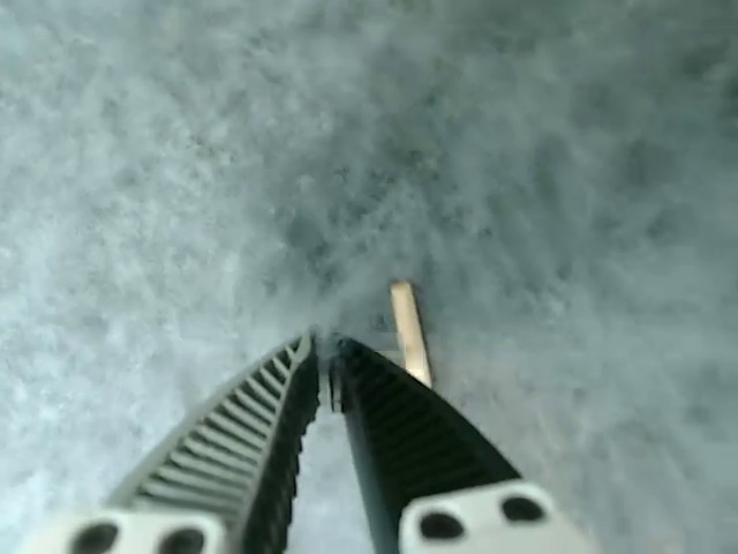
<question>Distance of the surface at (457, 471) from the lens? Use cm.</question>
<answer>8.7 cm</answer>
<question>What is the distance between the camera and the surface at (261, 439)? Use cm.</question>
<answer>9.3 cm</answer>
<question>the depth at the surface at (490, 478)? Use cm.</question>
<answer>8.6 cm</answer>
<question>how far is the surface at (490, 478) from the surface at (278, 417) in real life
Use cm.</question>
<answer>3.9 cm</answer>
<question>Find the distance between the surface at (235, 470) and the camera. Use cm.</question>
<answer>8.7 cm</answer>
